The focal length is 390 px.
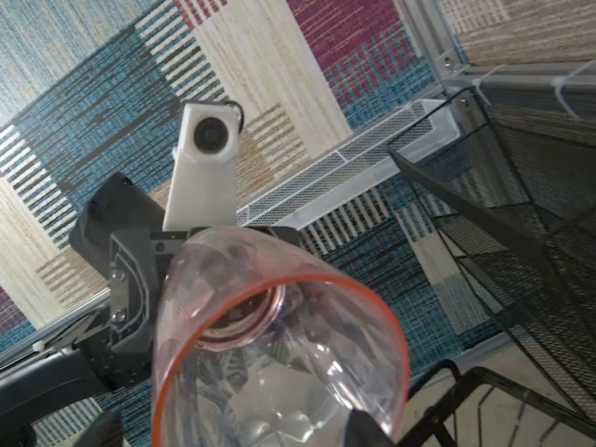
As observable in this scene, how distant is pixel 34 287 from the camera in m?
0.653

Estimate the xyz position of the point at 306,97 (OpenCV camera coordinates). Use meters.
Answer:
(0.008, -0.186, 0.617)

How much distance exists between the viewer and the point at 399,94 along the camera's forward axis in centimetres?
63.4

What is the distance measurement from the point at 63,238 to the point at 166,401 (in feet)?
2.139

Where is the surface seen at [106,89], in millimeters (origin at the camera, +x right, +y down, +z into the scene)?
(-307, -201, 572)

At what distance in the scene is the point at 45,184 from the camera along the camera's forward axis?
602 mm

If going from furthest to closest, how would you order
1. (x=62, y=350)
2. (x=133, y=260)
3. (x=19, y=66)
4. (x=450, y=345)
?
(x=450, y=345)
(x=19, y=66)
(x=62, y=350)
(x=133, y=260)

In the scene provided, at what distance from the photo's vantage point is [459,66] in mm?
586

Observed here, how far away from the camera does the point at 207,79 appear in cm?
58.9

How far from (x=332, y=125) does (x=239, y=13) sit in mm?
215

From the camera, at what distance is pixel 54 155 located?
0.590 metres

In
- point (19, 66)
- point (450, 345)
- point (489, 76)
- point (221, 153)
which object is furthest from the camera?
point (450, 345)

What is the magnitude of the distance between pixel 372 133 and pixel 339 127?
5.7 centimetres

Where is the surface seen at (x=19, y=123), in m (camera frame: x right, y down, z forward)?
(-0.460, -0.156, 0.569)

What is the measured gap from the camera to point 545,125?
429 millimetres

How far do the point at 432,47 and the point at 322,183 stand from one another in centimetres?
24.3

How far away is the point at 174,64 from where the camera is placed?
576 mm

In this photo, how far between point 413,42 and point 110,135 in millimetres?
492

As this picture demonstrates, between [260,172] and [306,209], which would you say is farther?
[260,172]

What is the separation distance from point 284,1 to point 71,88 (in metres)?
0.356

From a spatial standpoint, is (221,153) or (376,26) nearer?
(221,153)

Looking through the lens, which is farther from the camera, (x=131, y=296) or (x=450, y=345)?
(x=450, y=345)

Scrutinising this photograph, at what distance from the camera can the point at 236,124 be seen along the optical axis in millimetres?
240
